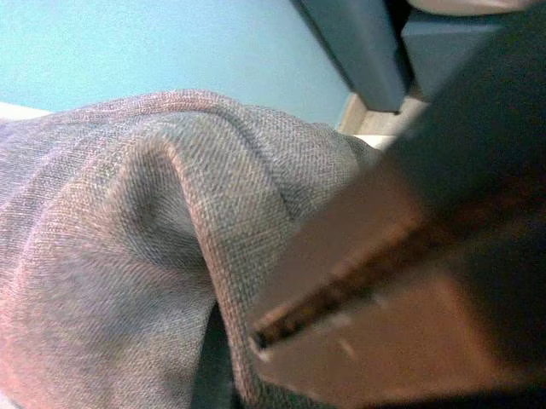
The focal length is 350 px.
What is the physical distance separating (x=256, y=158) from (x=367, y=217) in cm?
3.3

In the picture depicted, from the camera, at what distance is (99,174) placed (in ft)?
0.288

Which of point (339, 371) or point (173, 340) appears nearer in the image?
point (339, 371)

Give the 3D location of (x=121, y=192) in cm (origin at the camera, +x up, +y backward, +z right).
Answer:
(0.3, -8.4, -3.7)

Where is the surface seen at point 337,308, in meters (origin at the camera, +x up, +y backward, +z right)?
(-0.019, -0.062, 0.011)

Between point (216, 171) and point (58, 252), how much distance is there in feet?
0.169

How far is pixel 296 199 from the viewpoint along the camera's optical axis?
0.279 ft

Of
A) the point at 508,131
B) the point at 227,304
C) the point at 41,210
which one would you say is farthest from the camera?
the point at 41,210

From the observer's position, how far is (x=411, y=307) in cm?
6.1

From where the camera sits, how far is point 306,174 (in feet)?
0.292

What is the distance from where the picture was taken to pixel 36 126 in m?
0.138

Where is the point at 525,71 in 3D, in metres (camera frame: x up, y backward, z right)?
(0.021, -0.054, 0.039)

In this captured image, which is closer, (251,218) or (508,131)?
(508,131)

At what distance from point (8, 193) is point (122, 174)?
5.7cm

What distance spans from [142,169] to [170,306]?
0.122 ft

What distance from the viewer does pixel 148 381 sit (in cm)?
9.2

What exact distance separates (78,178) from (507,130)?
3.79 inches

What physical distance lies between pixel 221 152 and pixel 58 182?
0.053m

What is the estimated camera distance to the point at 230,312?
7.5cm

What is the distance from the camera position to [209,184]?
0.080 meters

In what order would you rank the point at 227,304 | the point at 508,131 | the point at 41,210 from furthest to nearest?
the point at 41,210
the point at 227,304
the point at 508,131

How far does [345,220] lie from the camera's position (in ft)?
0.215
